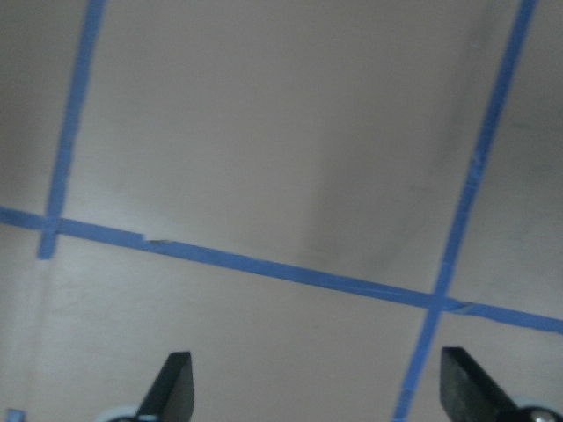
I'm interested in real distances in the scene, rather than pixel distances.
dist the spot at <487, 175> to the spot at <410, 305>: 0.095 metres
distance between the spot at <40, 89> and the spot at <405, 163>: 0.218 metres
depth at the spot at <179, 26>: 0.232 metres
the spot at <405, 163> camera distance: 0.251 metres
the spot at <266, 245> depth: 0.253 metres
